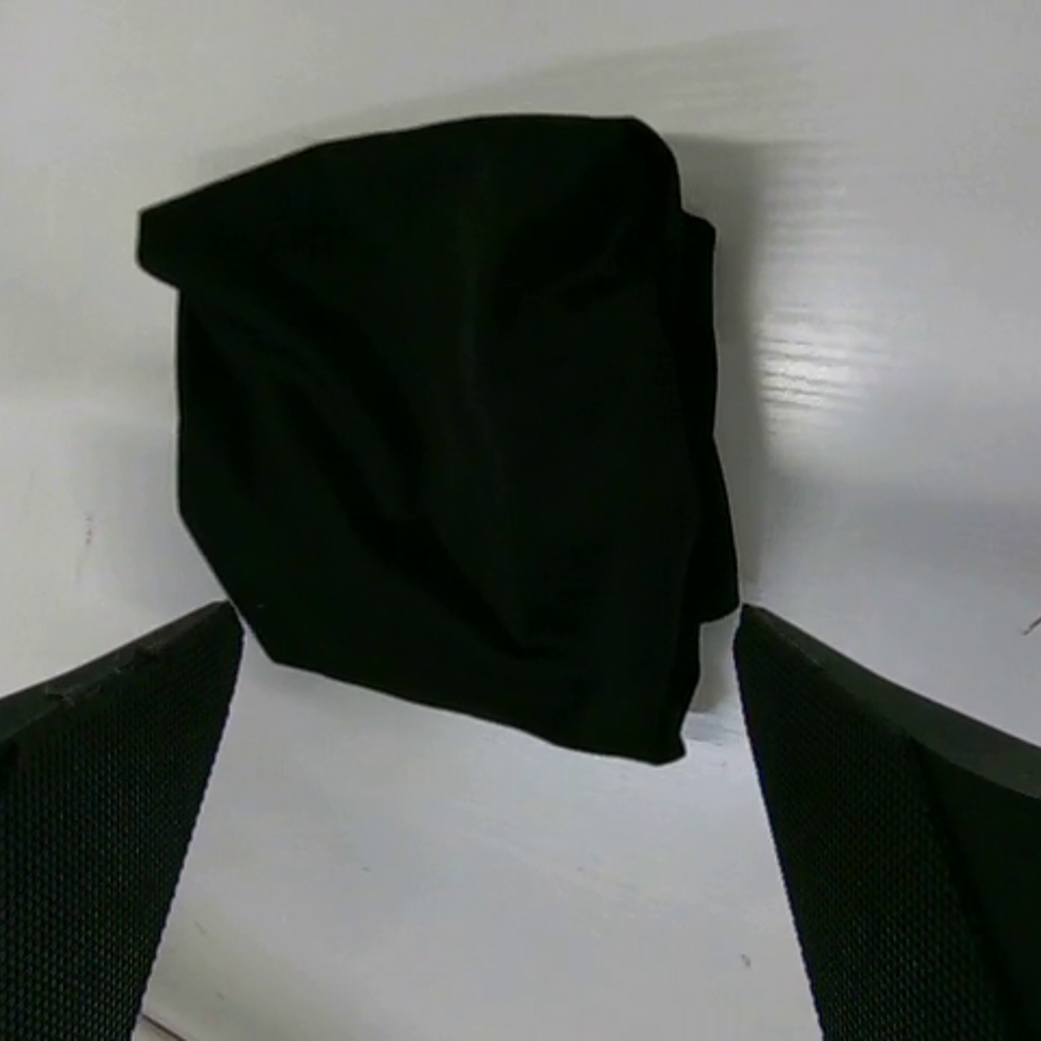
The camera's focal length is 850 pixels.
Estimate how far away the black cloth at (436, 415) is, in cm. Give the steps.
Actual size ~ 19.9 cm
Edges: (418, 129), (456, 711)
Size in the image = sqrt((456 - 418)**2 + (711 - 129)**2) = 583 px
Distance from the camera = focal length * actual size / size in the image = 850 * 19.9 / 583 = 29.0 cm
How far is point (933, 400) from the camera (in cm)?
24.5
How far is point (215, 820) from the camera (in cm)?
44.1
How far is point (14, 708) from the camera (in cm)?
9.6
